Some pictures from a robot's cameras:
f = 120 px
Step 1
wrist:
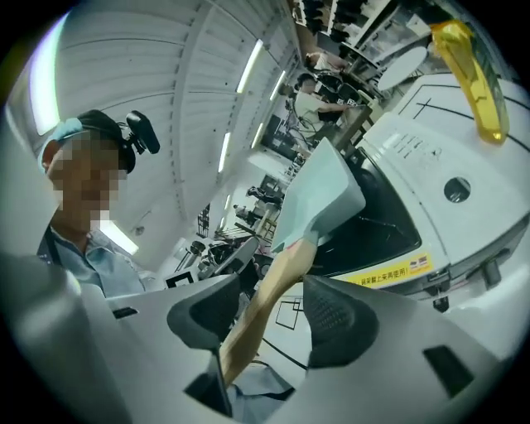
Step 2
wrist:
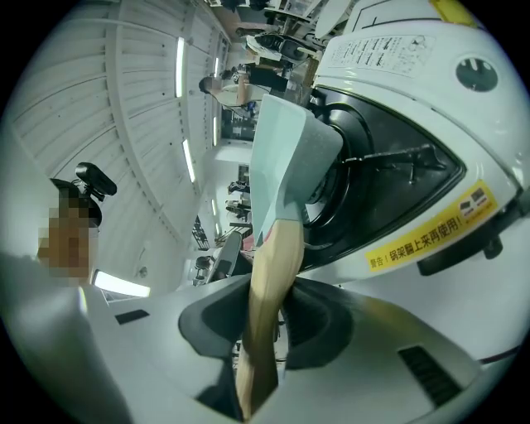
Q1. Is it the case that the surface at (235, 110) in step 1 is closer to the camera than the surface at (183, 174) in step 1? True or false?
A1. false

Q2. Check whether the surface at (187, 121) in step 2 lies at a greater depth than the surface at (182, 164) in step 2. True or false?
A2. false

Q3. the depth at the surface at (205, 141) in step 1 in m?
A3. around 2.85 metres

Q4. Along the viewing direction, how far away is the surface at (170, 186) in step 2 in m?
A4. around 2.89 metres

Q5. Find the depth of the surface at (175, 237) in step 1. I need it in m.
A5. around 3.42 metres

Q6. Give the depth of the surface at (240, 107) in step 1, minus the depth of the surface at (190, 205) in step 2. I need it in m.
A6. -1.54 metres

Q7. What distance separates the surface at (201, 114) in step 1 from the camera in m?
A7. around 2.08 metres

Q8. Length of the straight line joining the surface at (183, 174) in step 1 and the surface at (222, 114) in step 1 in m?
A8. around 1.95 metres

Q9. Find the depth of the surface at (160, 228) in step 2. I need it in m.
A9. around 2.55 metres

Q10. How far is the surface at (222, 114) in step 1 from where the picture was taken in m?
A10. around 2.74 metres

